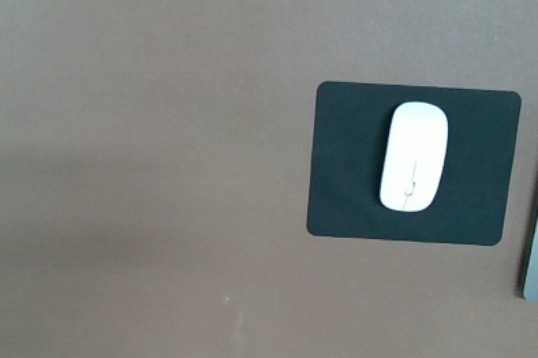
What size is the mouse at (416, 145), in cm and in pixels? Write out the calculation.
True span ≈ 11.0 cm
Opposite edges: (406, 211), (424, 103)
Span in pixels = √((424 - 406)² + (211 - 103)²) = 109 px
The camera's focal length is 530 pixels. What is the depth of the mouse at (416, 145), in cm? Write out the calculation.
Distance from the camera = focal length × true span / span in pixels = 530 × 11.0 / 109 = 53.5 cm
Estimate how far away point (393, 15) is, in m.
0.526
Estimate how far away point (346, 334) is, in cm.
58.7
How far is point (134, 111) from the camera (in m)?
0.552
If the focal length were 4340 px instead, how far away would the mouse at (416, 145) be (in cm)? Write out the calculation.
Distance from the camera = focal length × true span / span in pixels = 4340 × 11.0 / 109 = 438.0 cm
